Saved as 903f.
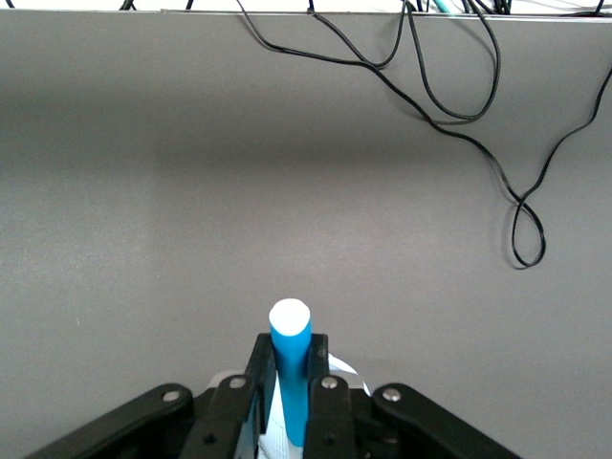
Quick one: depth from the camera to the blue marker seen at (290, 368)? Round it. 14 centimetres.
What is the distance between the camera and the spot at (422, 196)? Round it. 41 centimetres.
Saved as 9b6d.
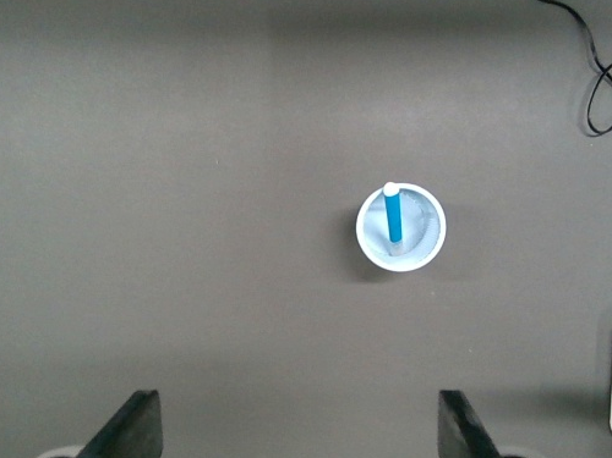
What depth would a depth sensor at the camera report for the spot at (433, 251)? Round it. 48 centimetres.
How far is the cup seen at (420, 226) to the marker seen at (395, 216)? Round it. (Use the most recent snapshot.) 5 centimetres.
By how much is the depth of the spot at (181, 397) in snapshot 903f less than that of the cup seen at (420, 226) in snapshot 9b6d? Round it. 44 centimetres.
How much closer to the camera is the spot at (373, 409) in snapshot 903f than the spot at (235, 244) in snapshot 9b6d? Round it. 48 centimetres.
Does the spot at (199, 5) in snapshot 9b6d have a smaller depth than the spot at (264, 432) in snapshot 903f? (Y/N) N.
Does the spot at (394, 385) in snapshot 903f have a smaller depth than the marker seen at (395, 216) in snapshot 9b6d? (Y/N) Y.
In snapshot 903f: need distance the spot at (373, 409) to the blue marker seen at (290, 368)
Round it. 4 centimetres.
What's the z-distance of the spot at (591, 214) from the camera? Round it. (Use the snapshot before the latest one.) 43 centimetres.
